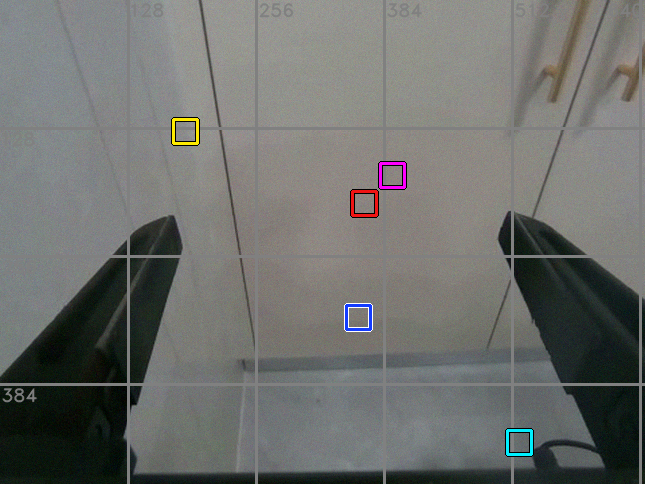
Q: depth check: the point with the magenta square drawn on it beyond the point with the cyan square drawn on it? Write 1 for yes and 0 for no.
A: 0
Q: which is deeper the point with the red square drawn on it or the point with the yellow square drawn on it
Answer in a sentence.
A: The point with the red square drawn on it is more distant.
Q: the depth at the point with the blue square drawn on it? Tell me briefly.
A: Approximately 688 millimeters.
